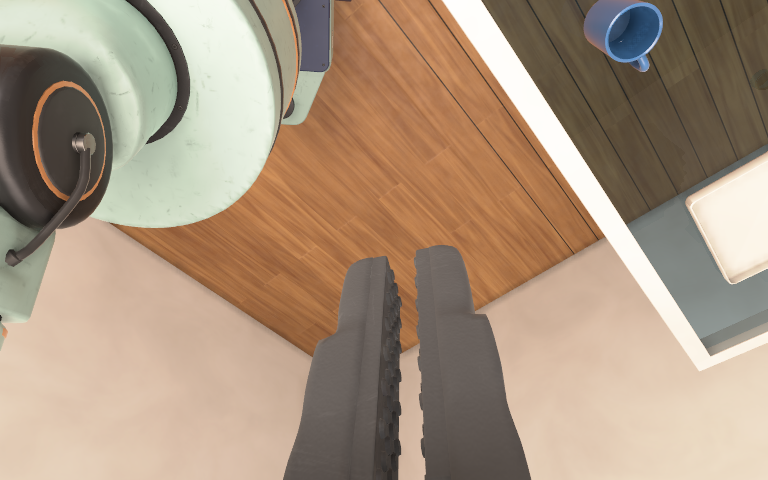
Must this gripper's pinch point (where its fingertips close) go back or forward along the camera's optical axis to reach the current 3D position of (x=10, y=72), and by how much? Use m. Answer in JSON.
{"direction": "forward", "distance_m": 0.130}

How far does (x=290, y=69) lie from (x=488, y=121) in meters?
1.374

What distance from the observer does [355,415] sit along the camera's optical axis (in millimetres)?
70

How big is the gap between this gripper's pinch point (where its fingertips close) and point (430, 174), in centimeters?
185.4

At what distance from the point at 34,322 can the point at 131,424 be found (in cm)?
49.2

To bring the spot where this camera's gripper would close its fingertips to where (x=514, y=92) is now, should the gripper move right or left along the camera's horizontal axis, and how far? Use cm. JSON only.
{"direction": "right", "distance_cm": 19.1}

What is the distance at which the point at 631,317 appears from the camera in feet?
6.059

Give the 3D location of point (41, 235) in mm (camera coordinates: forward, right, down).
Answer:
(294, -223, -3)

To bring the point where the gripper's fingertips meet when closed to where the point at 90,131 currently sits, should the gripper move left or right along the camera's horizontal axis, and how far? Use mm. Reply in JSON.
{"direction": "left", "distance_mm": 223}

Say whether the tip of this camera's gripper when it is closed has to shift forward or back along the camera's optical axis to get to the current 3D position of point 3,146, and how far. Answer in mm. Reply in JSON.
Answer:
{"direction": "forward", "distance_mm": 125}

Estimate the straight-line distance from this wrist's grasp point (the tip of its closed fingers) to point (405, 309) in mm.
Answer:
2341

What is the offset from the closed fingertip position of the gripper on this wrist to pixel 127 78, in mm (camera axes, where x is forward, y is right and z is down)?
(234, -217, -130)

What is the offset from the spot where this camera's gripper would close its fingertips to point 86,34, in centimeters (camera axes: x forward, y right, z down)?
(21.9, -24.0, -15.9)

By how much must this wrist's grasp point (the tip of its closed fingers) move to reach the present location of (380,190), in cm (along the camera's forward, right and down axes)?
(186.2, -2.2, -21.7)

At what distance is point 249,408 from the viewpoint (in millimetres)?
2092

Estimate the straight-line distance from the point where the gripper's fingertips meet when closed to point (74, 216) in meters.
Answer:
0.297

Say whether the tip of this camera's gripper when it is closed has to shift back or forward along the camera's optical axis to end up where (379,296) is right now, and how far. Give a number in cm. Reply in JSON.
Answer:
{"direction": "back", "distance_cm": 3.8}

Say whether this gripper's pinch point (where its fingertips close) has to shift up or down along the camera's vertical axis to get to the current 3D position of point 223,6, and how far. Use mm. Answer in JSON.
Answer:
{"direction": "up", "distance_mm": 218}

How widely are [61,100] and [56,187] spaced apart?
2.26 inches

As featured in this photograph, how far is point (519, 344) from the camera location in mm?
2134
